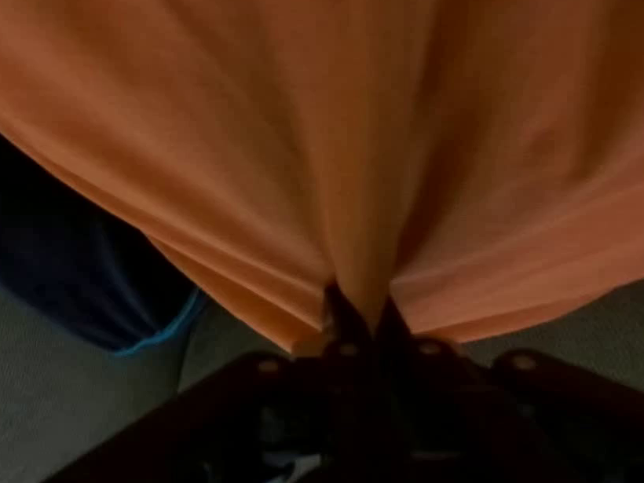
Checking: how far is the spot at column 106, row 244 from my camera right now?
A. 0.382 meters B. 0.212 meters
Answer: A.
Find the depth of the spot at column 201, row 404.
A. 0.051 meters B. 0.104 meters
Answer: B.
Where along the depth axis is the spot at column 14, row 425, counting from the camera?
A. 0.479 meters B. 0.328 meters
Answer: A.
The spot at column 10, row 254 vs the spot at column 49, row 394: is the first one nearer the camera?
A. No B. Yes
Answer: B.
